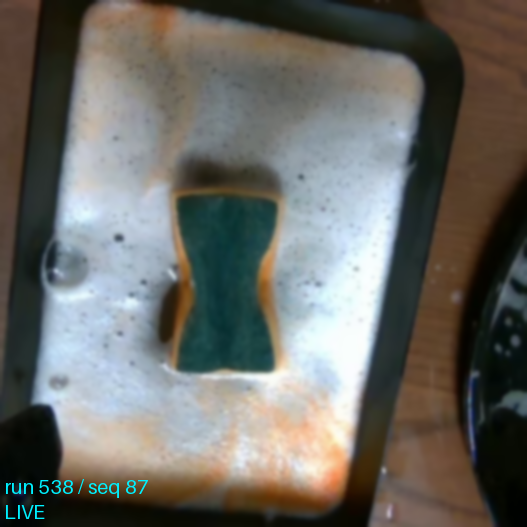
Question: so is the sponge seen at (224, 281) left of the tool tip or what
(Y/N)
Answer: Y

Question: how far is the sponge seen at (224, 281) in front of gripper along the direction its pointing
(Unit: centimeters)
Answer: ~12.9 cm

